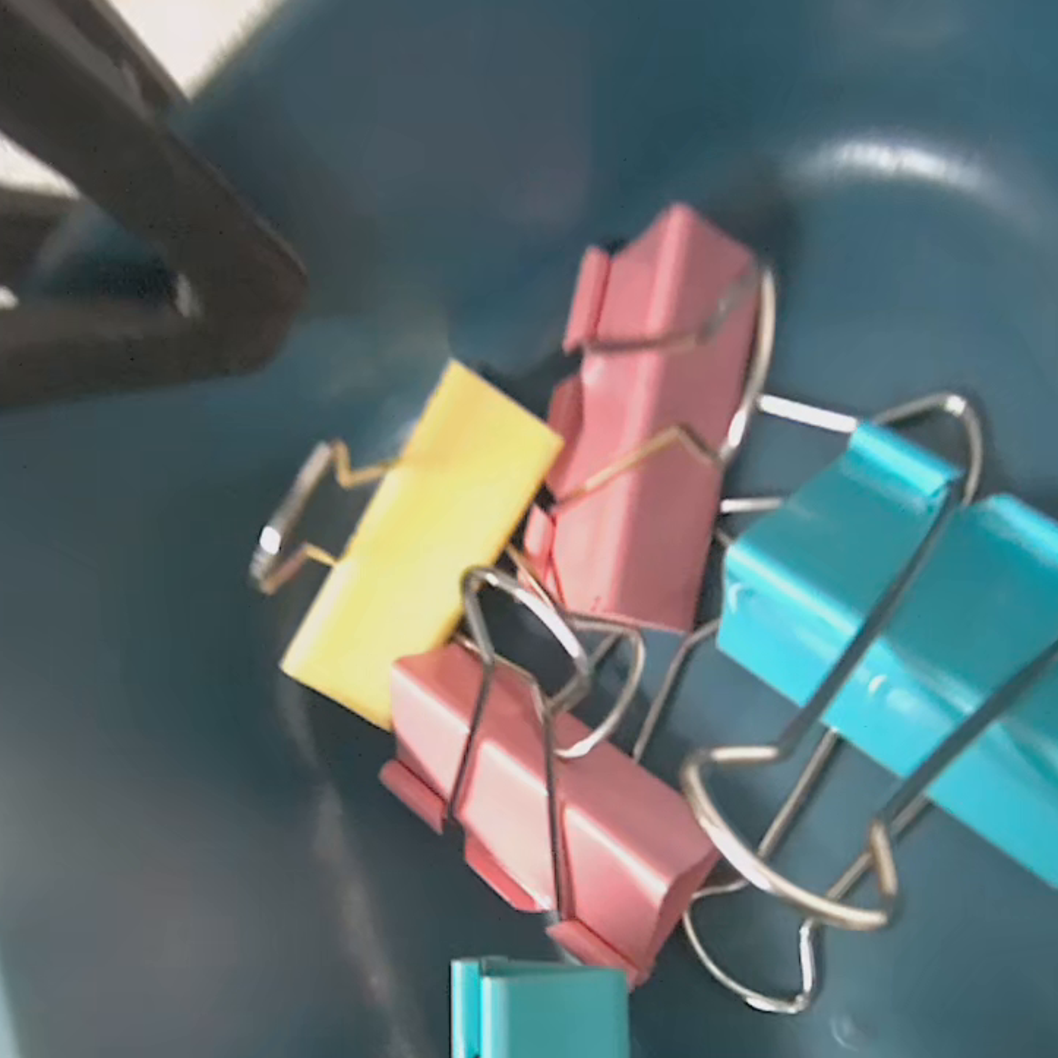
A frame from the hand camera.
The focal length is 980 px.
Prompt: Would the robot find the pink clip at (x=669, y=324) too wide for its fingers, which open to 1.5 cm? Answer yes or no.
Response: yes

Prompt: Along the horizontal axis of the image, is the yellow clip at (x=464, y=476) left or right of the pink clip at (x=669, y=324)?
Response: left

